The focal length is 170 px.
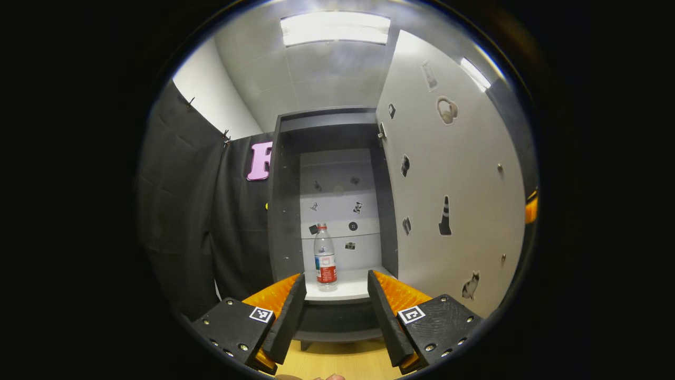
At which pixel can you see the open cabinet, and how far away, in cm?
[285,211], 53.8 cm

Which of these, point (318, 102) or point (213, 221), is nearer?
point (213, 221)

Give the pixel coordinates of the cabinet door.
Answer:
(453, 190)

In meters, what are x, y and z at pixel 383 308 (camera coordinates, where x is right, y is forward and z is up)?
(0.032, 0.086, -0.092)

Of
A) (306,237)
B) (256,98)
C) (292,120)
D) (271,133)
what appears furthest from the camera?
(256,98)

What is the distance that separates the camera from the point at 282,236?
1.585 ft

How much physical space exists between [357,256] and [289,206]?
0.365m

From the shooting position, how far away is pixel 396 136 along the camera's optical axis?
14.59 inches

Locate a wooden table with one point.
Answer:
(343, 361)

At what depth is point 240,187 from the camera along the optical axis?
994mm

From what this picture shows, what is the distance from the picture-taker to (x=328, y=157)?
0.791 meters

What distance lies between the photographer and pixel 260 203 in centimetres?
93.7

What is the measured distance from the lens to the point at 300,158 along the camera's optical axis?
31.13 inches

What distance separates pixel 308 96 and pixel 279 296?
105.59 inches

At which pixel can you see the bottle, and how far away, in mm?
(325,256), 456 mm

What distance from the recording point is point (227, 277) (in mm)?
788

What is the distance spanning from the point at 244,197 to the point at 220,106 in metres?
1.755

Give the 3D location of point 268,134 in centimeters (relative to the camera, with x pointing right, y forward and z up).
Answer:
(-54.0, 118.1, 51.5)

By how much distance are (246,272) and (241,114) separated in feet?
8.279

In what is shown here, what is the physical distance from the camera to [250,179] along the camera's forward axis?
1005 millimetres

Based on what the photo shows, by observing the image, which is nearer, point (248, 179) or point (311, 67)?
point (248, 179)
